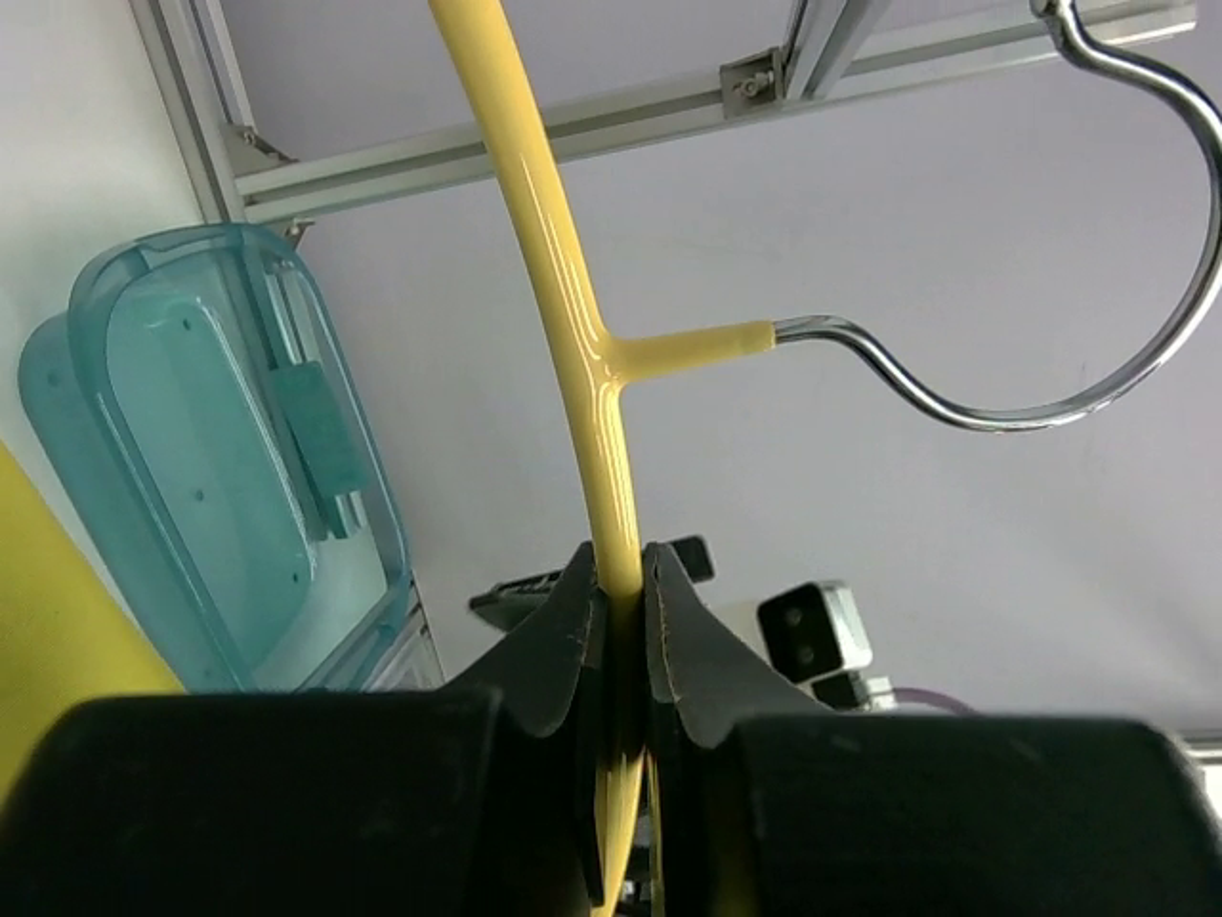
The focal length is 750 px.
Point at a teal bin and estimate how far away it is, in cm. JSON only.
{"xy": [188, 396], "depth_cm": 57.3}
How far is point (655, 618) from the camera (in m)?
0.100
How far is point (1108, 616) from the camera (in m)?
0.783
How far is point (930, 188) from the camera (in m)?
0.668
